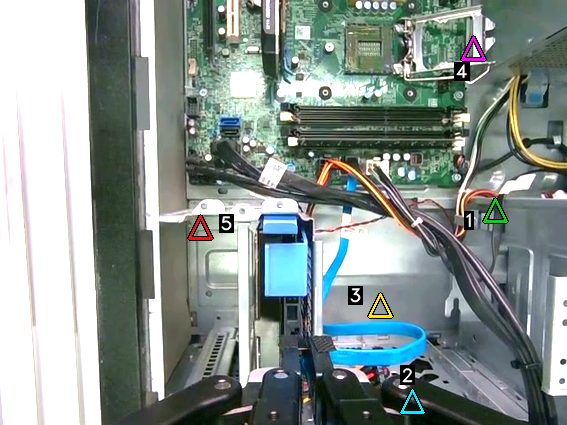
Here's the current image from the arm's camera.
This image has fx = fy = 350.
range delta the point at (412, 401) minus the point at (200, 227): -22.2 cm
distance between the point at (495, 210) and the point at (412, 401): 20.1 cm
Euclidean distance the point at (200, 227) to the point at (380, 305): 18.6 cm
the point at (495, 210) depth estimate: 25.4 cm
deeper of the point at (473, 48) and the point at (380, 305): the point at (380, 305)
